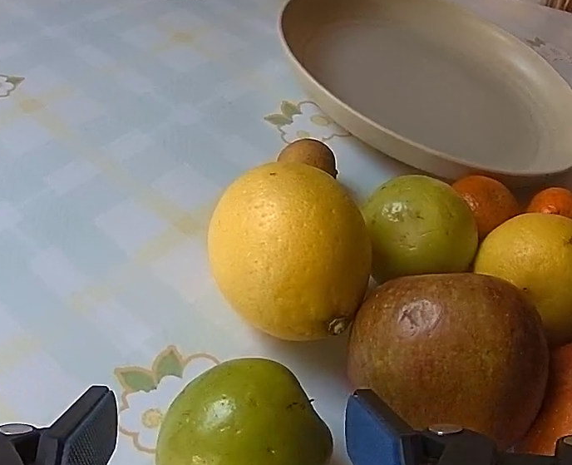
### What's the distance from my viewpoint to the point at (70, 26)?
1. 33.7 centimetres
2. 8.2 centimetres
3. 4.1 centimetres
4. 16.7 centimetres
1

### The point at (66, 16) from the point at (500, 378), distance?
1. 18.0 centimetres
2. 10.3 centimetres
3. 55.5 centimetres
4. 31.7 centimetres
4

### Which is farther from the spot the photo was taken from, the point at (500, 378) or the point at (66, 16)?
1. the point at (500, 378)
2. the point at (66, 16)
2

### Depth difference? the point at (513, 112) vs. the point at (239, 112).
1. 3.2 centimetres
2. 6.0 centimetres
2

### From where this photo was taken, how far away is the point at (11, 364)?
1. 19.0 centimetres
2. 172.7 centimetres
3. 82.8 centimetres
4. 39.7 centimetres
1

